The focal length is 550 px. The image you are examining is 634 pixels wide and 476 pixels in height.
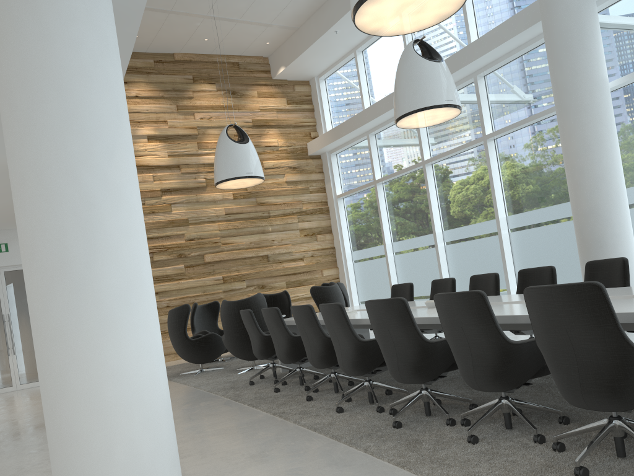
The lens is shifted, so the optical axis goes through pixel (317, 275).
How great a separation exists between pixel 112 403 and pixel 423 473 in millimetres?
1721

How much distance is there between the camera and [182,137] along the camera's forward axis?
1216 centimetres

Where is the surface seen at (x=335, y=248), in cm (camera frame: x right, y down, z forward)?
(45, -68, 1350)

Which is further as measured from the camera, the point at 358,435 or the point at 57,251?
the point at 358,435

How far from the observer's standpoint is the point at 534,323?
296 cm

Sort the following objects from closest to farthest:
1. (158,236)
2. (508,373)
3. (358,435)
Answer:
(508,373) < (358,435) < (158,236)

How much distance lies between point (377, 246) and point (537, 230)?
4.29 metres

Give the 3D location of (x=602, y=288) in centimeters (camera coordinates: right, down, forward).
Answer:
(133, 6, 255)

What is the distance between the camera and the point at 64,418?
9.10 ft

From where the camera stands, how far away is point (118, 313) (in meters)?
2.84

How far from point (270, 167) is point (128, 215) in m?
10.2

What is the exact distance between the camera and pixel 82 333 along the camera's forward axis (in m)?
2.76

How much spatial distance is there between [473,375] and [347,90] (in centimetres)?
1043

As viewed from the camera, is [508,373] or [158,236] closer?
[508,373]

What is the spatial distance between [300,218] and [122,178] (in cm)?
1027

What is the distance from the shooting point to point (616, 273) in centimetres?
519

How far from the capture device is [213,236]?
1225 centimetres

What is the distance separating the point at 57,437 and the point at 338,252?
10.8 m

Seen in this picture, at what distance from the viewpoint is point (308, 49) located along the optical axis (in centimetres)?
1179

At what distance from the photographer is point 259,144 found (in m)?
12.8

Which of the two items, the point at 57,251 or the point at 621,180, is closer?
the point at 57,251

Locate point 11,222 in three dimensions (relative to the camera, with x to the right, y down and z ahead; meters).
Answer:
(-5.55, -0.98, 9.97)

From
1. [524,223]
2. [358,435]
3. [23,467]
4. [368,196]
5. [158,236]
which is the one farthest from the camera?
[368,196]
